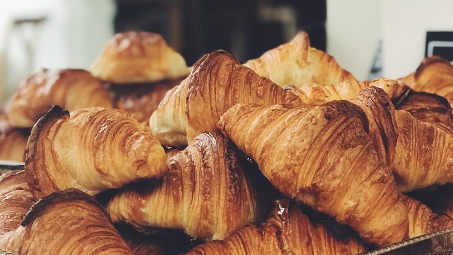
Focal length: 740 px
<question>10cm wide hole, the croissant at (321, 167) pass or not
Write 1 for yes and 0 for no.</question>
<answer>1</answer>
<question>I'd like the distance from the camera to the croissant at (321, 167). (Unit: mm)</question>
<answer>481mm</answer>
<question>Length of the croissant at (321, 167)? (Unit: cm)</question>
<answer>14cm</answer>
